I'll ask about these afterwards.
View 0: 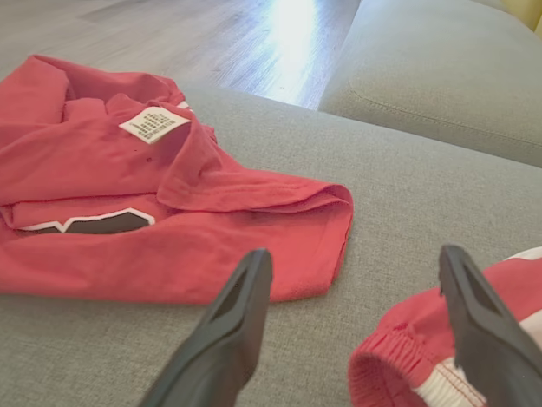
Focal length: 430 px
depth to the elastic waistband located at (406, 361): 15.0 centimeters
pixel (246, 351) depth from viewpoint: 8.4 centimeters
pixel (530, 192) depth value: 35.1 centimeters
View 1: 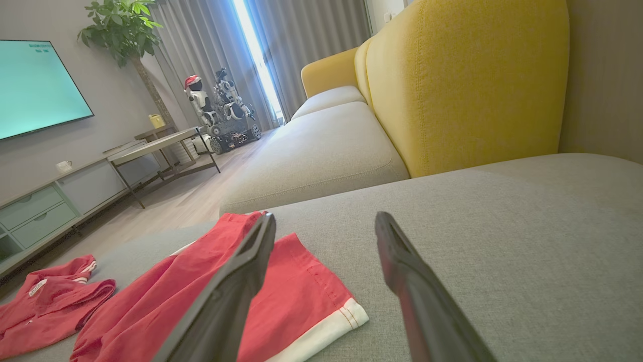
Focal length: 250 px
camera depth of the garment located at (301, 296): 25.0 centimeters
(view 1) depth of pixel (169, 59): 347.7 centimeters
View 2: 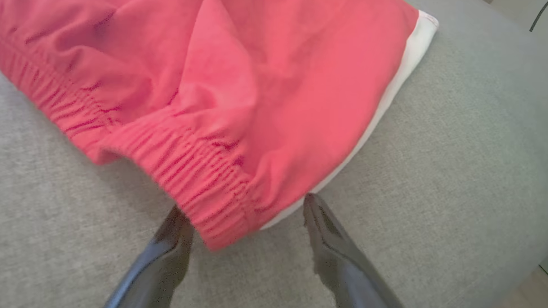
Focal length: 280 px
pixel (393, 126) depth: 18.4 centimeters
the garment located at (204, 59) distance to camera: 12.0 centimeters
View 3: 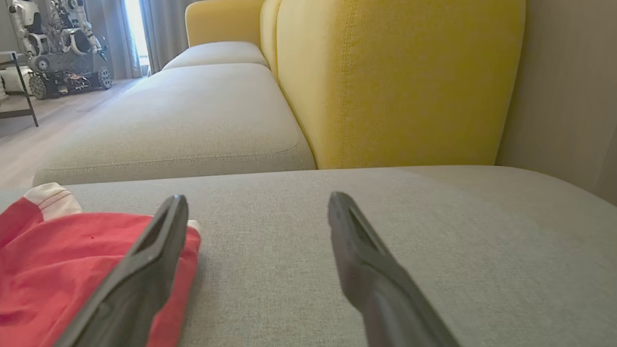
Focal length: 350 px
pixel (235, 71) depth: 135.0 centimeters
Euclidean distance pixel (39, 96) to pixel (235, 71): 252.6 centimeters
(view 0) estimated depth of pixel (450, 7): 111.9 centimeters
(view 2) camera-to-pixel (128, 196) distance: 10.5 centimeters
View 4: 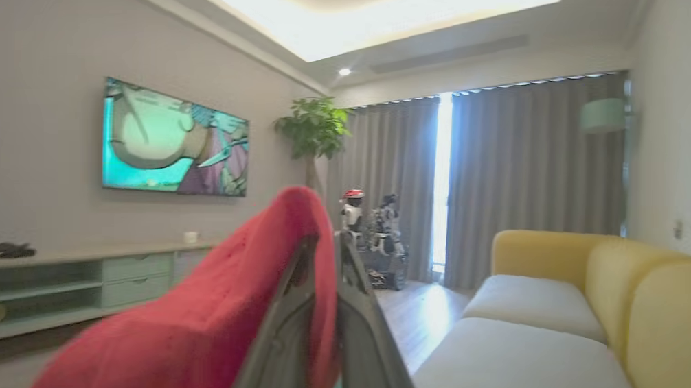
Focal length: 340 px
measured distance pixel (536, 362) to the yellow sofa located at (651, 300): 40.2 centimeters
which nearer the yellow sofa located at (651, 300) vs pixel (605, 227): the yellow sofa located at (651, 300)
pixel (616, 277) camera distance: 147.1 centimeters
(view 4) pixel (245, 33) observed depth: 311.8 centimeters
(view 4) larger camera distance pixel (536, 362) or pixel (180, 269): pixel (180, 269)
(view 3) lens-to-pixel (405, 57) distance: 56.8 centimeters
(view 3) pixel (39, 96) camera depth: 274.9 centimeters
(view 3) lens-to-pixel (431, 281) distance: 28.1 centimeters
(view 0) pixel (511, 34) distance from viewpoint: 99.5 centimeters
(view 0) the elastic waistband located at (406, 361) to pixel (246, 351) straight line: 9.1 centimeters
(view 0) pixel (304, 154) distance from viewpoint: 35.7 centimeters
